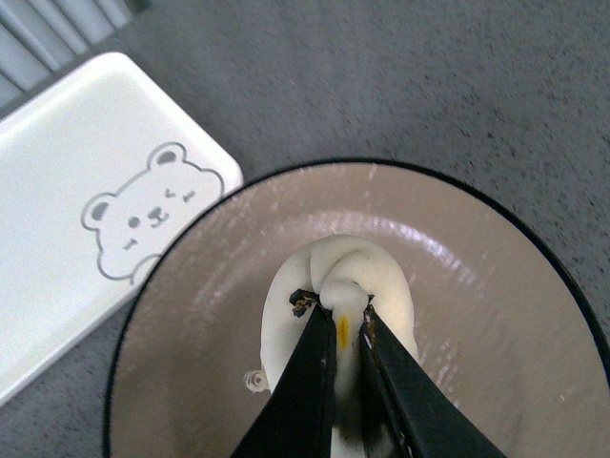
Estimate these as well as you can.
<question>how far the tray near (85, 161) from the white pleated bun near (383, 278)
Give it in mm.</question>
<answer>340 millimeters</answer>
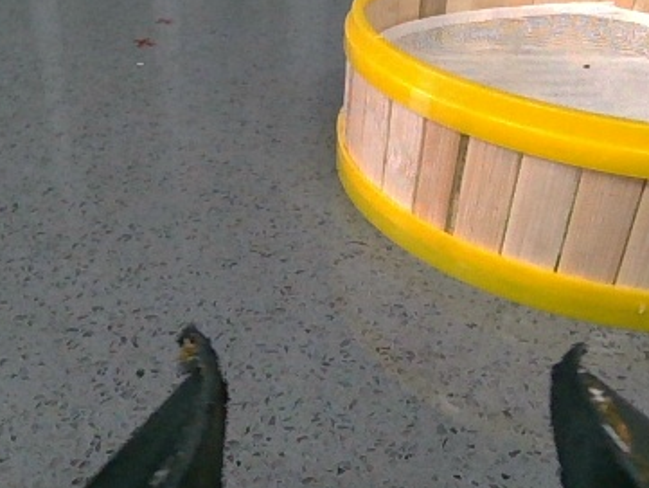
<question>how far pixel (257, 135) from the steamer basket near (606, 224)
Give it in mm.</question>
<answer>174 millimeters</answer>
